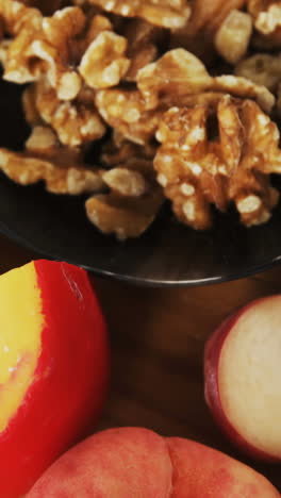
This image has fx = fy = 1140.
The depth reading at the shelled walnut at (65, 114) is 28.1 centimetres.
